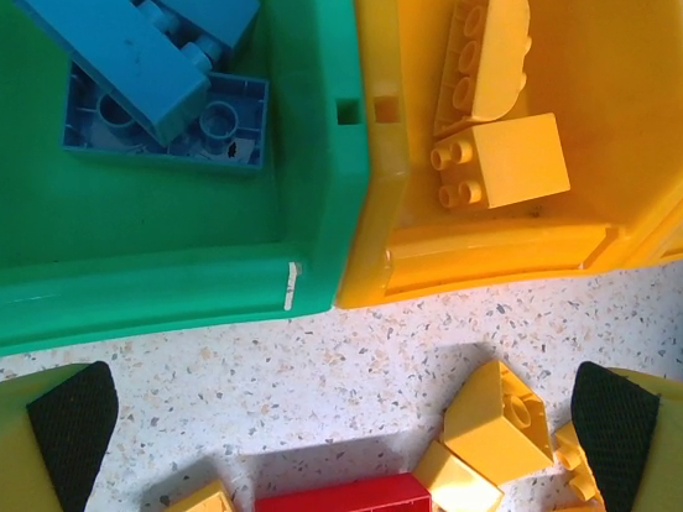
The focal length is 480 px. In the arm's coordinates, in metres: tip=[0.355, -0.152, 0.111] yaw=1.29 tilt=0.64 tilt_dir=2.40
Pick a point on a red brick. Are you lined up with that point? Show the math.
Red brick: pixel (344, 495)
Spot straight below the gripper: (266, 325)
Error right in the picture ≈ 0.028 m
Error up in the picture ≈ -0.063 m
Picture right, in the arm's axes = (cos(yaw), sin(yaw)) = (cos(1.29), sin(1.29)) = (0.277, 0.961)
Picture up, in the arm's axes = (-sin(yaw), cos(yaw)) = (-0.961, 0.277)
Move = error right × picture right + error up × picture up = 0.028 × (0.277, 0.961) + (-0.063) × (-0.961, 0.277) = (0.068, 0.009) m
New position = tip + move = (0.355, -0.152) + (0.068, 0.009) = (0.423, -0.143) m
Length of the move = √(0.068² + 0.009²) = 0.069 m
Lined up (within 0.02 m)? 0.069 ≥ 0.02, so no
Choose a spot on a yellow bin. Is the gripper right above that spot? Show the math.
Yellow bin: pixel (486, 259)
Spot straight below the gripper: (266, 325)
Error right in the picture ≈ 0.072 m
Error up in the picture ≈ 0.025 m
Picture right, in the arm's axes = (cos(yaw), sin(yaw)) = (cos(1.29), sin(1.29)) = (0.277, 0.961)
Picture up, in the arm's axes = (-sin(yaw), cos(yaw)) = (-0.961, 0.277)
Move = error right × picture right + error up × picture up = 0.072 × (0.277, 0.961) + 0.025 × (-0.961, 0.277) = (-0.004, 0.076) m
New position = tip + move = (0.355, -0.152) + (-0.004, 0.076) = (0.351, -0.076) m
Length of the move = √((-0.004)² + 0.076²) = 0.076 m
Lined up (within 0.02 m)? 0.076 ≥ 0.02, so no
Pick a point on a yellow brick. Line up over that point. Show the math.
Yellow brick: pixel (499, 414)
Spot straight below the gripper: (266, 325)
Error right in the picture ≈ 0.084 m
Error up in the picture ≈ -0.034 m
Picture right, in the arm's axes = (cos(yaw), sin(yaw)) = (cos(1.29), sin(1.29)) = (0.277, 0.961)
Picture up, in the arm's axes = (-sin(yaw), cos(yaw)) = (-0.961, 0.277)
Move = error right × picture right + error up × picture up = 0.084 × (0.277, 0.961) + (-0.034) × (-0.961, 0.277) = (0.056, 0.071) m
New position = tip + move = (0.355, -0.152) + (0.056, 0.071) = (0.411, -0.081) m
Length of the move = √(0.056² + 0.071²) = 0.090 m
Lined up before moving (within 0.02 m)? 0.090 ≥ 0.02, so no
